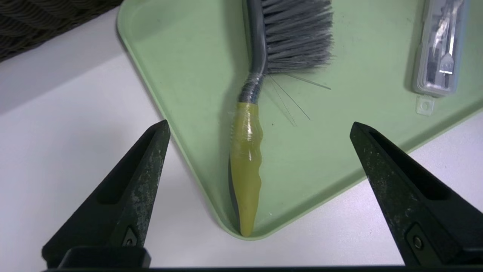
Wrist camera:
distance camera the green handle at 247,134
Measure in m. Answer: 0.208 m
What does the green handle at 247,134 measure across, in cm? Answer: 2.4 cm
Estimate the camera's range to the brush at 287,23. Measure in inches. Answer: 8.2 in
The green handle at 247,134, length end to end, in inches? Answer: 4.5 in
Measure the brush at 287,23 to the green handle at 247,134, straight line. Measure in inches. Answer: 4.0 in
